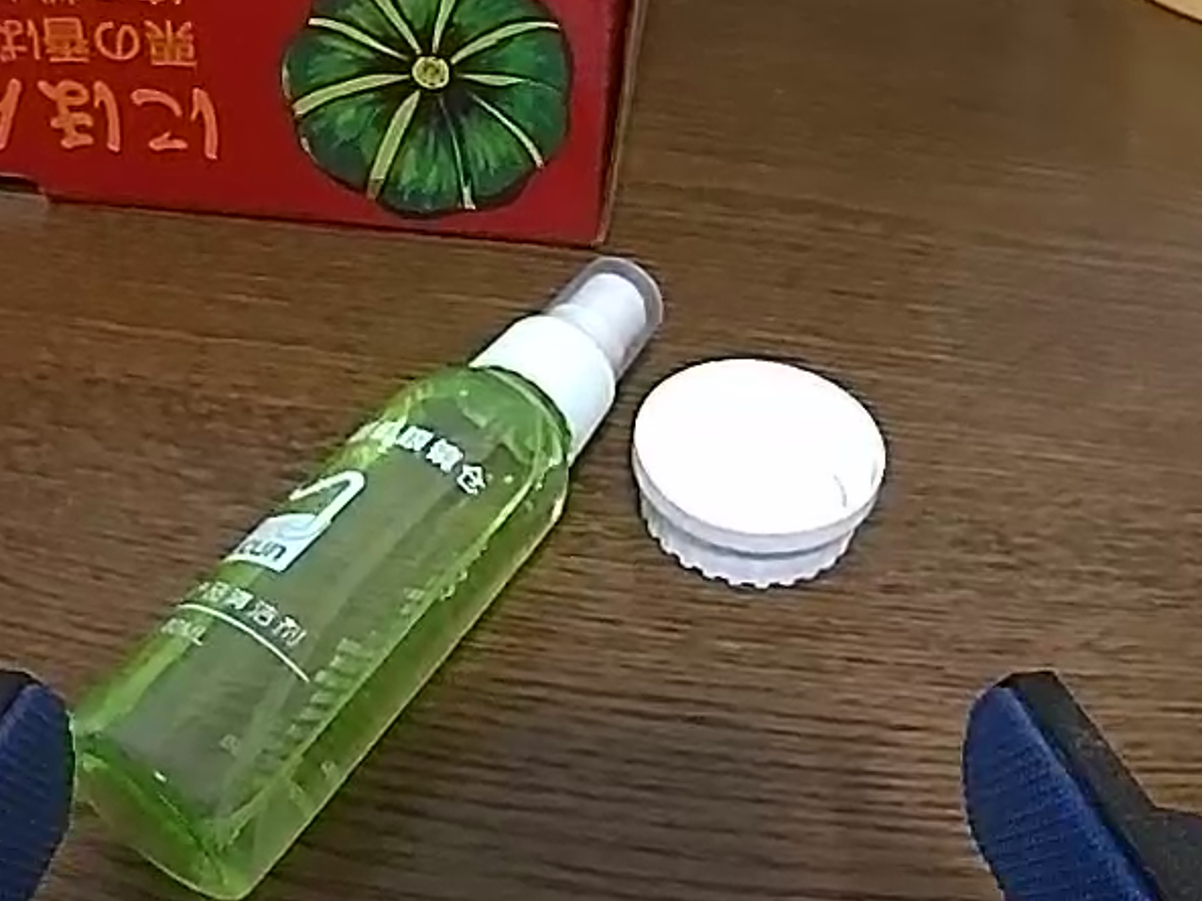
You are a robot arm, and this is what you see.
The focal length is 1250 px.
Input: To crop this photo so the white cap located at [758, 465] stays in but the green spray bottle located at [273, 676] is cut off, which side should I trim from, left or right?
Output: Left
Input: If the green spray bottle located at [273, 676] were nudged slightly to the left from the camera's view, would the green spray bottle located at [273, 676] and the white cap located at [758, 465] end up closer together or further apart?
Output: Further apart
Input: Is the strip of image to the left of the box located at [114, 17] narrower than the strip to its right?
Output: Yes
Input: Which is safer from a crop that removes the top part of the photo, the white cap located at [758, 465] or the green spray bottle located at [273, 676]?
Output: The green spray bottle
